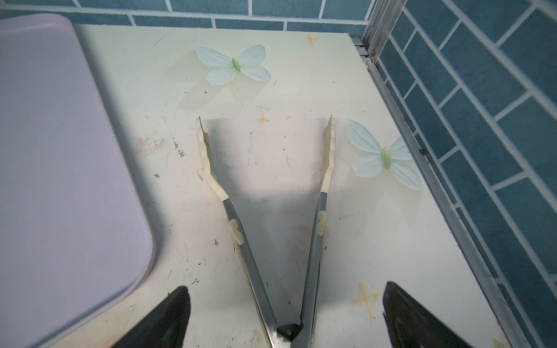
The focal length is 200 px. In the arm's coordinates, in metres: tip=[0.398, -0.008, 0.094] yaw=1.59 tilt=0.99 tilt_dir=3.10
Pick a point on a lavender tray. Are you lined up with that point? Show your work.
Lavender tray: pixel (60, 151)
Where the gripper would land if lowered straight down: (271, 297)
Gap right in the picture: about -0.212 m
Gap up in the picture: about 0.119 m
Picture right, in the arm's axes = (cos(yaw), sin(yaw)) = (cos(1.59), sin(1.59)) = (-0.019, 1.000)
Picture up, in the arm's axes = (-sin(yaw), cos(yaw)) = (-1.000, -0.019)
Move = gap right * picture right + gap up * picture up = -0.212 * (-0.019, 1.000) + 0.119 * (-1.000, -0.019) = (-0.115, -0.214) m
Goal = tip + move = (0.398, -0.008) + (-0.115, -0.214) = (0.283, -0.222) m
Length of the move = sqrt((-0.115)^2 + (-0.214)^2) = 0.243 m
Lined up (within 0.02 m)? 0.243 >= 0.02, so no
